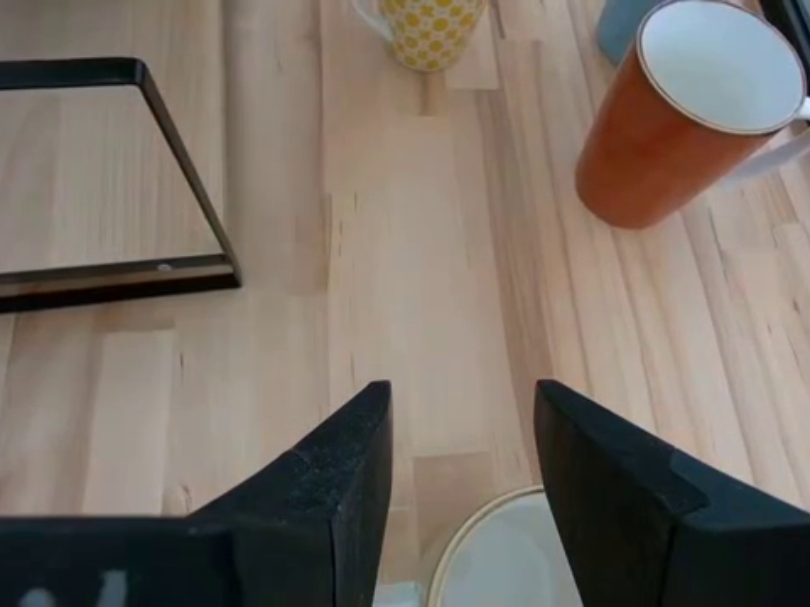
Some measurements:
> What's the move from fingertips to the yellow-dotted mug @ (427, 26), per gripper axis?
[1] 0.8cm to the left / 10.2cm up / 31.0cm forward [2] 0.8cm to the left / 10.2cm down / 31.0cm forward
1
> which way to nudge the arm for the reddish-brown mug @ (709, 90), left or right
[1] right [2] left
1
> Estimate the camera's range to the reddish-brown mug @ (709, 90).
[1] 55.9cm [2] 28.7cm
2
